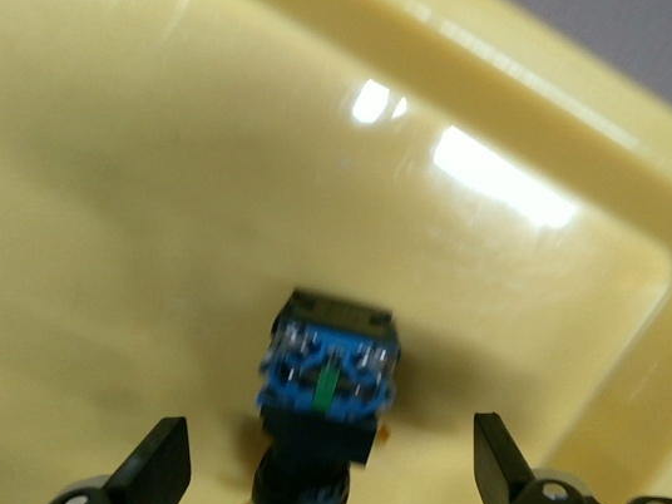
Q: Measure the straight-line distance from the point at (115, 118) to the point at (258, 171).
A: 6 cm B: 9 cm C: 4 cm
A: C
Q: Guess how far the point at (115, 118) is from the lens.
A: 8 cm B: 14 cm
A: B
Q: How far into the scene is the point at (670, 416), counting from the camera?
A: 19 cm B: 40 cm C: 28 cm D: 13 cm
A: D
